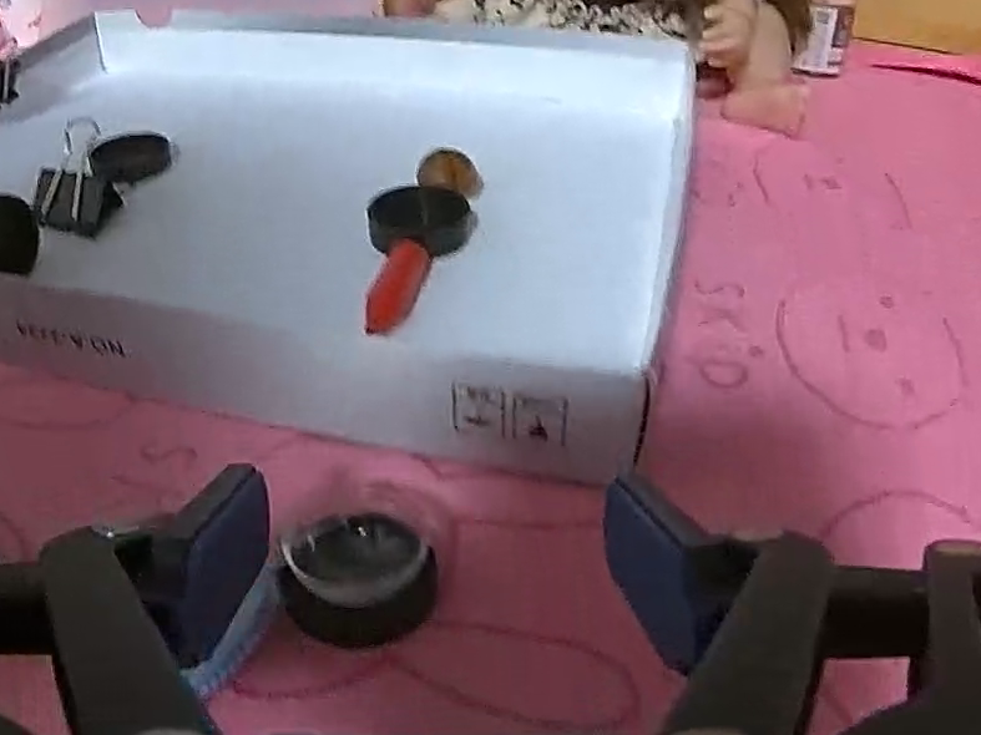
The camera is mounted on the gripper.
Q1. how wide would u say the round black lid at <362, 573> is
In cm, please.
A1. About 3.3 centimeters, judging by the image.

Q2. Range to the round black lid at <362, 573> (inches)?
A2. 7.2 inches, roughly.

